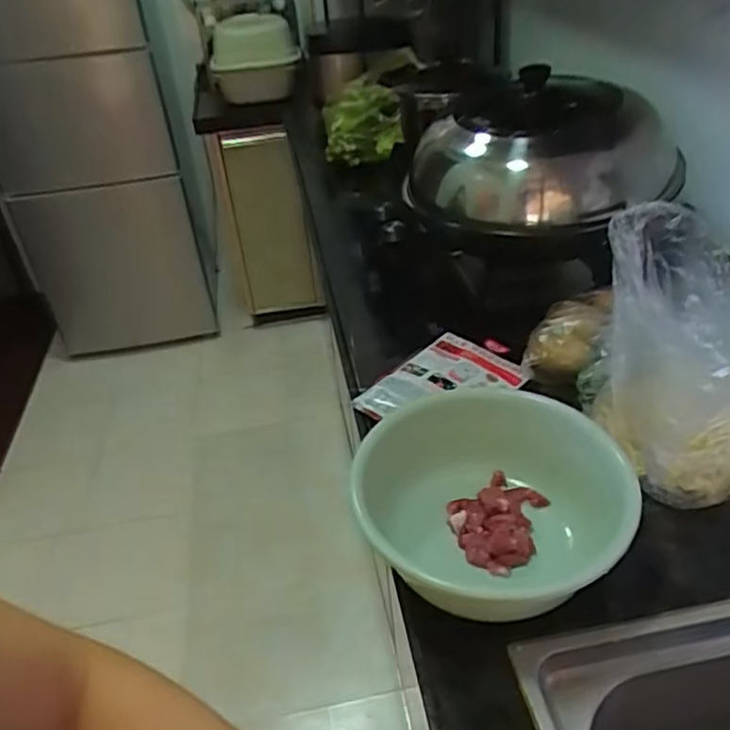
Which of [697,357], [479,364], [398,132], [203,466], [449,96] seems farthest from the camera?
[203,466]

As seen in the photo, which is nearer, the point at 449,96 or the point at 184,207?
the point at 449,96

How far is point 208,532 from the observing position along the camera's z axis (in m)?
1.60

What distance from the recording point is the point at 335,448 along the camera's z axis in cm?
160.7

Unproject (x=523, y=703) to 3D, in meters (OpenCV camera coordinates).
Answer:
(0.125, 0.266, 0.512)

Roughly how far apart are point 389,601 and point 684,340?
96.6 cm

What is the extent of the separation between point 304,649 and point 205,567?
13.19 inches

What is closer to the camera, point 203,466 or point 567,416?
point 567,416

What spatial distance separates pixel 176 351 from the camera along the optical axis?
6.713 ft

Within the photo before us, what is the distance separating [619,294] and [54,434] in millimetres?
1714

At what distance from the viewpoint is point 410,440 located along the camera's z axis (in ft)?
2.14

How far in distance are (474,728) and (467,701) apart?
0.82 inches

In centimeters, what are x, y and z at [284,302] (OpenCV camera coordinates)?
(-27.2, -21.2, 219.9)

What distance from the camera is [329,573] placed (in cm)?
144.7

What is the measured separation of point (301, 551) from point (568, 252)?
968 mm

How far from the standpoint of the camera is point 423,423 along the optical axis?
0.65 metres

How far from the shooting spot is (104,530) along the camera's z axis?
5.261 feet

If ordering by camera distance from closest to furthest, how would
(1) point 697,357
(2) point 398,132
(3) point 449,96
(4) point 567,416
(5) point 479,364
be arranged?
1. (1) point 697,357
2. (4) point 567,416
3. (5) point 479,364
4. (3) point 449,96
5. (2) point 398,132

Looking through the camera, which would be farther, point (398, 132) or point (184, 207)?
point (184, 207)

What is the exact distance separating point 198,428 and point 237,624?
1.980 feet

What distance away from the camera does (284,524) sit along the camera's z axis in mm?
1571

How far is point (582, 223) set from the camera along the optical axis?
2.680 ft

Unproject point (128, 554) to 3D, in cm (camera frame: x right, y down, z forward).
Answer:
(-56.4, 45.2, 155.6)
